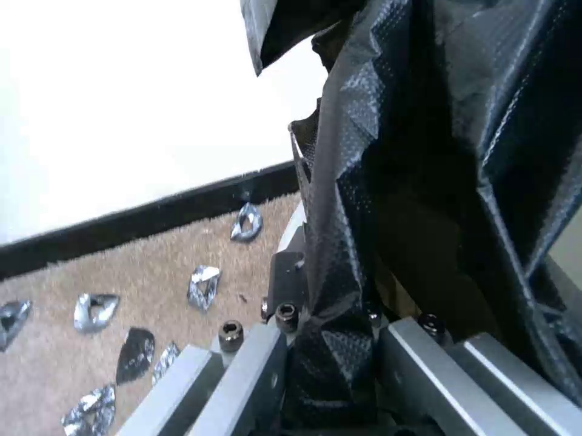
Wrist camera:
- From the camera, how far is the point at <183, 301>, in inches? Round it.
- 18 in.
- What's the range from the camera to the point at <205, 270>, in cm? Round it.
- 49 cm.
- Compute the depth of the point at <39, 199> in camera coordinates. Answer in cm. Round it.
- 45 cm.
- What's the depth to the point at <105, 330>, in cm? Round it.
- 45 cm.
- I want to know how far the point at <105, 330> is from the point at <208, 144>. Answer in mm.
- 265 mm.
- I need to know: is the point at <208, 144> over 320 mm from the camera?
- Yes.
